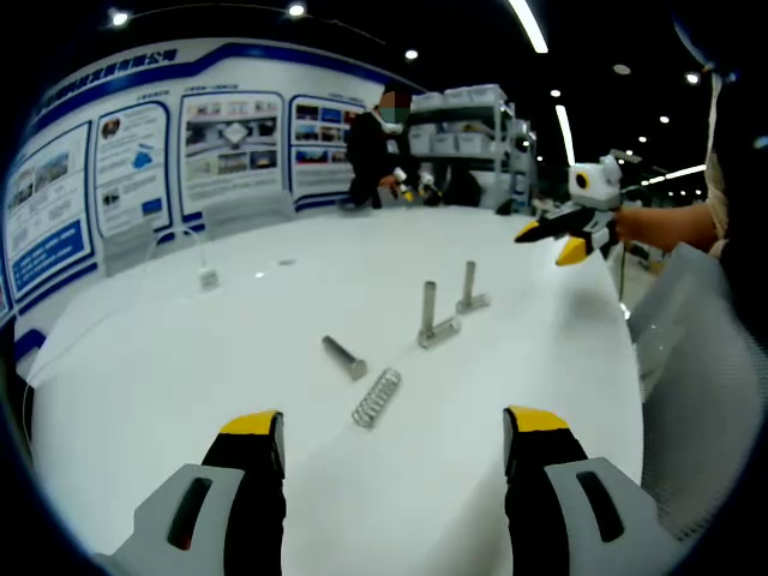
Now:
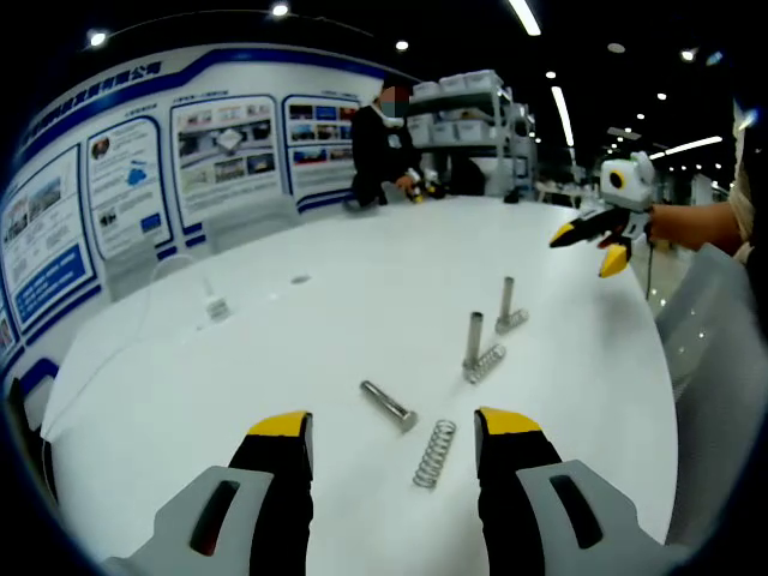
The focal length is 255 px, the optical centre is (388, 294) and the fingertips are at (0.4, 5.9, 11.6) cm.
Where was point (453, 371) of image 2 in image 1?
[408, 337]
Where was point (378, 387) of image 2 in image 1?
[338, 343]
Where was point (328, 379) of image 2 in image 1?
[296, 336]
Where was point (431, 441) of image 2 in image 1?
[375, 386]
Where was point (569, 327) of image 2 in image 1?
[529, 312]
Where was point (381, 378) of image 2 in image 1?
[342, 337]
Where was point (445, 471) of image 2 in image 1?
[385, 413]
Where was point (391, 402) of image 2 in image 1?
[345, 351]
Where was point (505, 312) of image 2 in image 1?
[468, 295]
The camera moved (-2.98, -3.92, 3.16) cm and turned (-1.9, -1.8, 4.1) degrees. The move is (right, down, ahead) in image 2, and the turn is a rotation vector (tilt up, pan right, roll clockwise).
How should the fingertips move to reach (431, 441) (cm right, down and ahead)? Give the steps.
In image 1: (375, 386)
Lens distortion: too large to triangulate
Depth ≈ 16.1 cm
Right of the camera ≈ 3.1 cm
Down from the camera ≈ 10.6 cm
Offset = (right, down, depth) − fingertips = (3.1, 10.6, 16.1) − (0.4, 5.9, 11.6) = (2.7, 4.7, 4.5) cm
Would closing now pinch that exact spot? no
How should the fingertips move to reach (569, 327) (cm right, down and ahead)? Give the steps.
In image 1: (529, 312)
Lens distortion: too large to triangulate
Depth ≈ 25.8 cm
Right of the camera ≈ 22.5 cm
Down from the camera ≈ 4.1 cm
Offset = (right, down, depth) − fingertips = (22.5, 4.1, 25.8) − (0.4, 5.9, 11.6) = (22.1, -1.8, 14.2) cm
Would closing now pinch that exact spot? no
